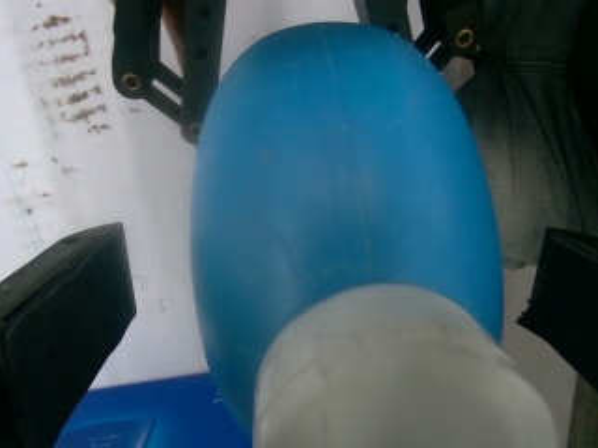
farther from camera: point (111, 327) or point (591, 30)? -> point (591, 30)
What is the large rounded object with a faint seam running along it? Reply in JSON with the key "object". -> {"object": "plastic bottle"}
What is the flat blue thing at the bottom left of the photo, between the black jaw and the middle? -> It is a flat, dark blue object with a smooth surface, but I can't tell exactly what it is.
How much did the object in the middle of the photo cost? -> I can't tell from the photo how much it cost.
